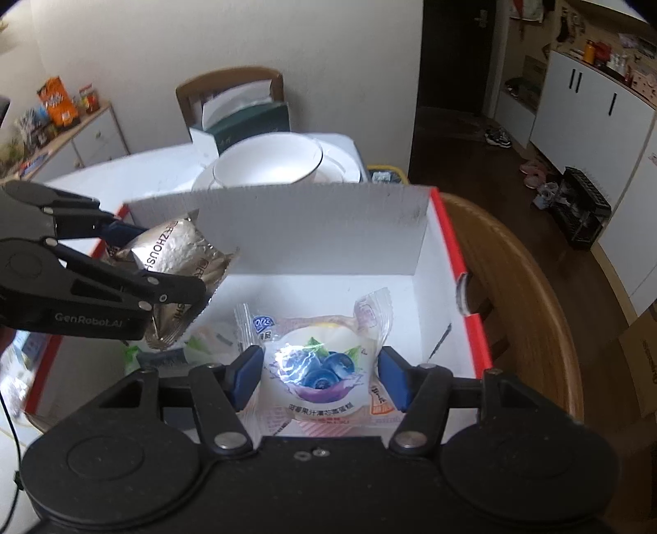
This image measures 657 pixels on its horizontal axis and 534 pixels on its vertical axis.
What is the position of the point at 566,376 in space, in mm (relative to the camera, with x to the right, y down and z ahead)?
(212, 83, 192)

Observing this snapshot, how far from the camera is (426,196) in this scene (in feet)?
0.747

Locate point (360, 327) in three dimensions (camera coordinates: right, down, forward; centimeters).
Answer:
(1.8, 2.2, 14.2)

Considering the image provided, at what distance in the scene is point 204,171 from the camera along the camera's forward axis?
0.362 metres

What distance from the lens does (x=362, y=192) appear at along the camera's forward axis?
0.762 feet

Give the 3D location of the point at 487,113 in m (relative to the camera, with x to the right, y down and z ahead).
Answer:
(1.587, -1.601, 2.295)

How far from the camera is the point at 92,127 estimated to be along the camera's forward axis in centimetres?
87.0

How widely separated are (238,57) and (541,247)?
1.720 meters

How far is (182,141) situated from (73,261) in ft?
4.312

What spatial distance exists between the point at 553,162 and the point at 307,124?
5.722 ft

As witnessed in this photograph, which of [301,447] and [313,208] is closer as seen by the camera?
[301,447]

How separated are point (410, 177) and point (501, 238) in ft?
5.243

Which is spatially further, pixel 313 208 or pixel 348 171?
pixel 348 171

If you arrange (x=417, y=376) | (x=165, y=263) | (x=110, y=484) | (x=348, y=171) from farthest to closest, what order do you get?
(x=348, y=171) → (x=165, y=263) → (x=417, y=376) → (x=110, y=484)

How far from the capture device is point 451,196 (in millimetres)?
357

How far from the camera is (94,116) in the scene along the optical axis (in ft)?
2.849

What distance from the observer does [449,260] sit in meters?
0.186

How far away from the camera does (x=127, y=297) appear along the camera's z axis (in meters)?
0.123

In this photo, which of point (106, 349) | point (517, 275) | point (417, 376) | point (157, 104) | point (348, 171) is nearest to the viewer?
point (417, 376)

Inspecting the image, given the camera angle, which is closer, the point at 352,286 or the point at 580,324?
the point at 352,286

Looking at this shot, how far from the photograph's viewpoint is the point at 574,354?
0.200 meters

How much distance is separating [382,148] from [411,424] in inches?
52.26

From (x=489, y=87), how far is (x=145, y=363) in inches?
124.82
